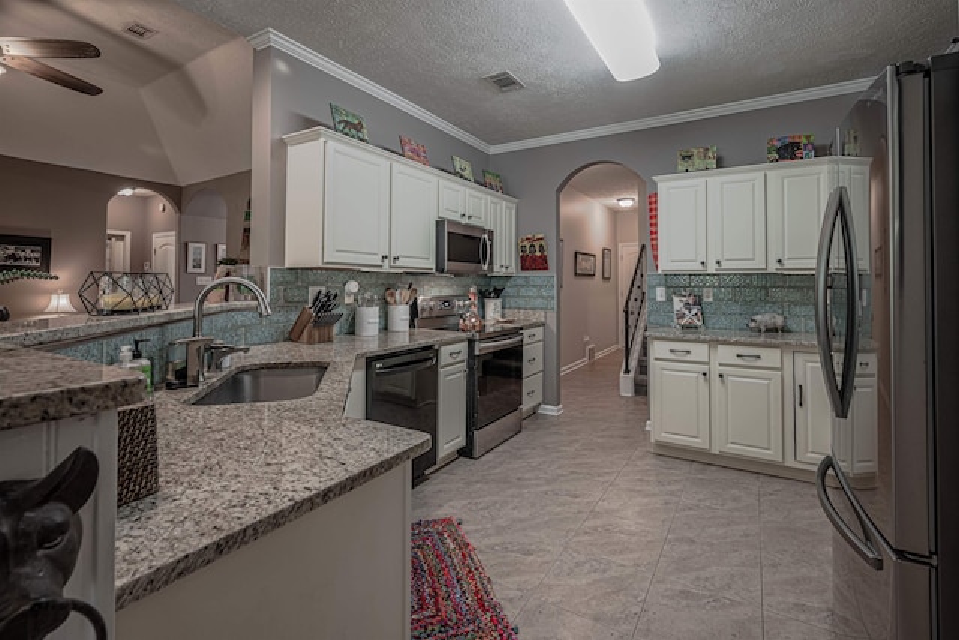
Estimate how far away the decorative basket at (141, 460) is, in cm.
71.4
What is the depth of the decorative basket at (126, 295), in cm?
185.8
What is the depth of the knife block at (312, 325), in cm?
287.5
